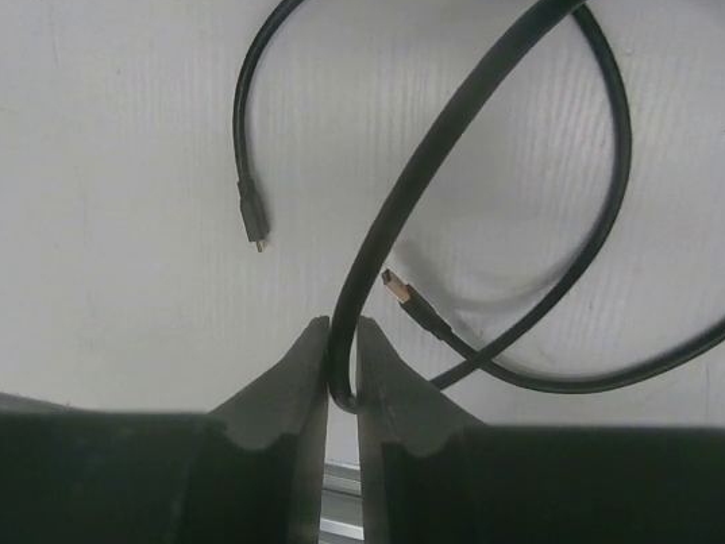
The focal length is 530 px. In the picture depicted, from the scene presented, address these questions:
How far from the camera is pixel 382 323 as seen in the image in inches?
9.95

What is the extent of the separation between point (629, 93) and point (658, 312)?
0.089 meters

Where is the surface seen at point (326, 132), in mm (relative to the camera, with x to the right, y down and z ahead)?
(-16, -64, 240)

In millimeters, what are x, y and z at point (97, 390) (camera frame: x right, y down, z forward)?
(-159, 71, 312)

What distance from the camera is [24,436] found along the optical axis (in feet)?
0.108

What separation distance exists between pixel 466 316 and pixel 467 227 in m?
0.042

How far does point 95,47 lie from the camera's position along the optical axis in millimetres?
249

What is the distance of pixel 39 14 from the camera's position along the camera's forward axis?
250 mm

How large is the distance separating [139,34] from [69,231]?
113mm

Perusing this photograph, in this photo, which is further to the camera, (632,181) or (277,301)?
(277,301)

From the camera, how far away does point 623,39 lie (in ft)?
0.642

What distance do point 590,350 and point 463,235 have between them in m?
0.075

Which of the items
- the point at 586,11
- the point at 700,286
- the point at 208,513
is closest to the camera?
the point at 208,513

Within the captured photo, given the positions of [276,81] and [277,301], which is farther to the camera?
[277,301]

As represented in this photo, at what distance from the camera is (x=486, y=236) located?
23.2 cm

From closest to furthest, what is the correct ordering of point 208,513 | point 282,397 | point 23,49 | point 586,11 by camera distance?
point 208,513 < point 282,397 < point 586,11 < point 23,49

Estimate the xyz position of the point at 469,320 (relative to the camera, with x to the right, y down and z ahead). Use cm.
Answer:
(5.0, 2.2, 24.7)

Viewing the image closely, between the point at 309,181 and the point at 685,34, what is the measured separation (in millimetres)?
158

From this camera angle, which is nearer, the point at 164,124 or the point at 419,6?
the point at 419,6

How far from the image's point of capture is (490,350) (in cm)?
24.3

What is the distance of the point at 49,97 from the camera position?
26.2 cm

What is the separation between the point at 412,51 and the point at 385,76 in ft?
0.049

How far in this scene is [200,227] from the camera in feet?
0.874
